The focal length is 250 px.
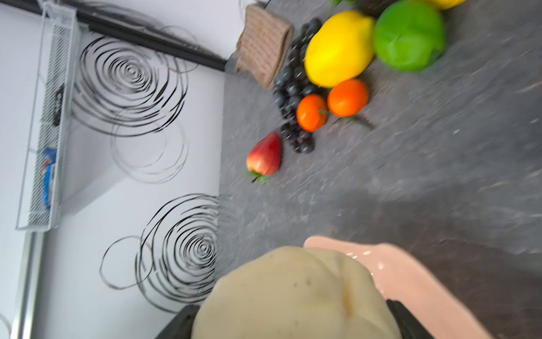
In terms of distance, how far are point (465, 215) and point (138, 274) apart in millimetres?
748

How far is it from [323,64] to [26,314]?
0.767 meters

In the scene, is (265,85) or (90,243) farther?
(90,243)

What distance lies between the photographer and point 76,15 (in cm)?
66.8

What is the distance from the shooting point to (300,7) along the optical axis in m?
0.425

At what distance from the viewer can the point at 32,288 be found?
586mm

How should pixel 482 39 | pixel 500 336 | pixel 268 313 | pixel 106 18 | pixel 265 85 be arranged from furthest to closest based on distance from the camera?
pixel 106 18 > pixel 265 85 > pixel 482 39 > pixel 500 336 > pixel 268 313

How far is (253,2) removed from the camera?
612mm

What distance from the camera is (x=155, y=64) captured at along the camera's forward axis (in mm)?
769

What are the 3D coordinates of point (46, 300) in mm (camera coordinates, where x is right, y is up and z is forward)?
(-505, -279, 608)

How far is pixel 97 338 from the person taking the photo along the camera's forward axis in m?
0.639

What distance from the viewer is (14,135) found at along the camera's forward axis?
2.018 feet

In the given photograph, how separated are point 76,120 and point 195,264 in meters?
0.470

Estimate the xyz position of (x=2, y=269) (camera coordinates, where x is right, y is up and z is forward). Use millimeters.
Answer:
(-572, -202, 583)

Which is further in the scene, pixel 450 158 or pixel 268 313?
pixel 450 158

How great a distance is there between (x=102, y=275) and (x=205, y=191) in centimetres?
31.4

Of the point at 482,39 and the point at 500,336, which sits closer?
the point at 500,336

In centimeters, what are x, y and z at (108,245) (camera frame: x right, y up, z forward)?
(-40.9, -18.0, 67.0)

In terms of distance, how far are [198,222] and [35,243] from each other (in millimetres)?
350

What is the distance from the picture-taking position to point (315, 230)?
339 millimetres

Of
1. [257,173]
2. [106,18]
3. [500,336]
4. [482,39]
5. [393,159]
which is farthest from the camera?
[106,18]

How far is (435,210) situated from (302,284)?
0.179 meters

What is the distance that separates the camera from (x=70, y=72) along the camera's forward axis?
61.6cm
